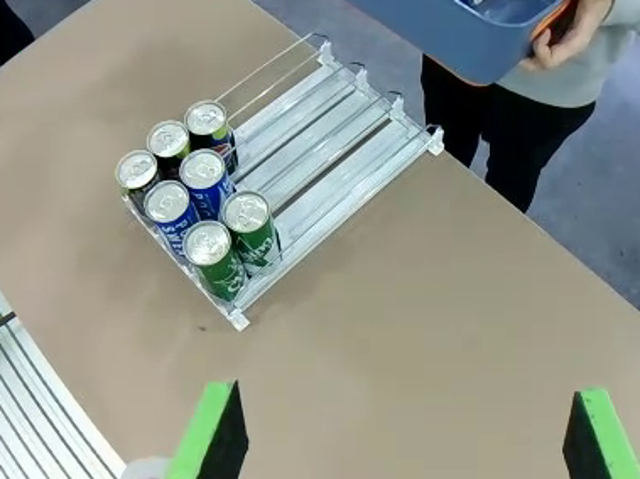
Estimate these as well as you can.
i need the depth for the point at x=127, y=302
about 0.766 metres

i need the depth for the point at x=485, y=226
about 0.784 metres

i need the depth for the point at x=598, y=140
about 1.860 metres

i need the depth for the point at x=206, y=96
about 0.896 metres

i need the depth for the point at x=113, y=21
about 0.979 metres

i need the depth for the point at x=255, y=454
about 0.680 metres

